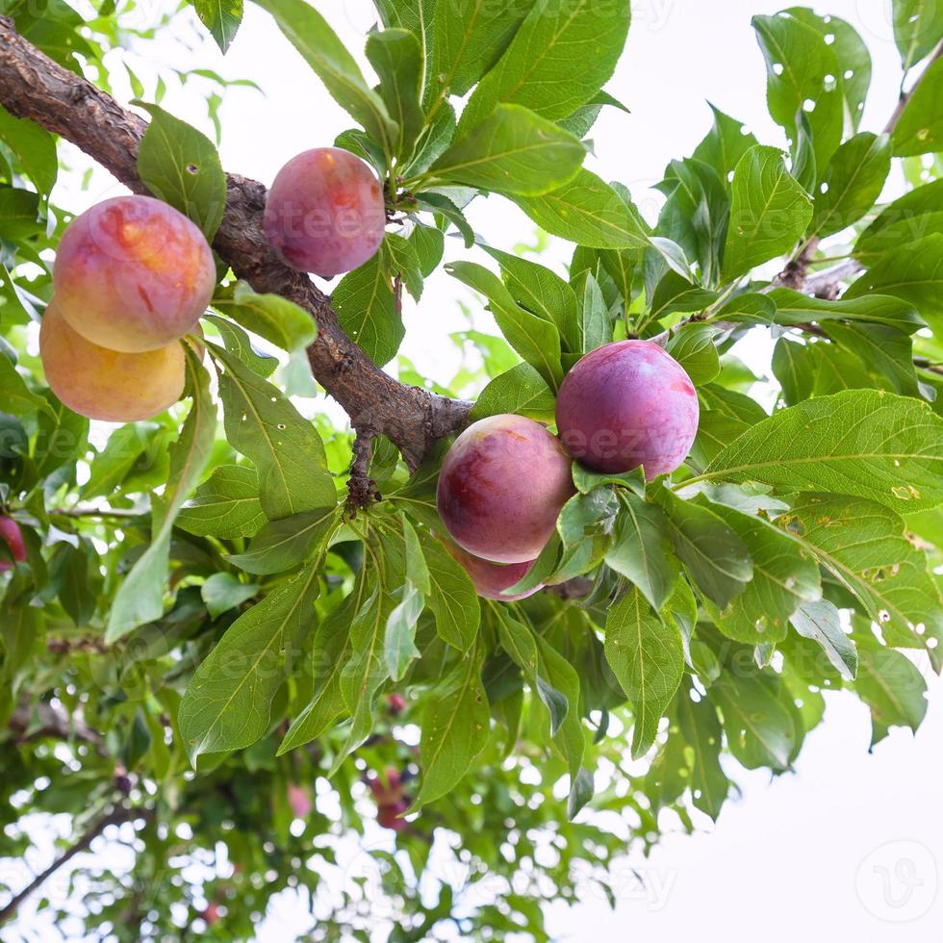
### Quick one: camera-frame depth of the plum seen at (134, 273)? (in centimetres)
39.7 centimetres

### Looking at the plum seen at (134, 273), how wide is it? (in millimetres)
47 millimetres

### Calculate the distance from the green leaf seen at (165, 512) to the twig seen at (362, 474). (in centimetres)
10.7 centimetres

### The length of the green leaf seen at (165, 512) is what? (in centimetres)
8.3 centimetres

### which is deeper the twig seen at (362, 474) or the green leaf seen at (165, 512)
The twig

